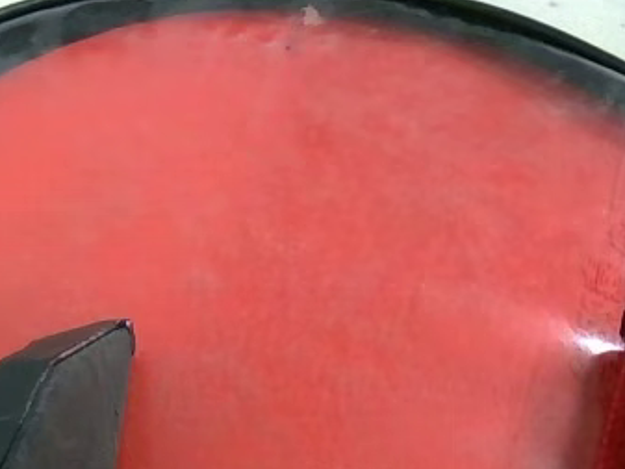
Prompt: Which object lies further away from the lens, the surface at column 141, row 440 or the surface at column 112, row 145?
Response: The surface at column 112, row 145 is deeper.

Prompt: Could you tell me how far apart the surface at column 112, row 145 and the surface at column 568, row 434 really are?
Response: It comes to 9.2 cm.

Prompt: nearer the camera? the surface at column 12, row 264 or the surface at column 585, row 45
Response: The surface at column 12, row 264 is nearer.

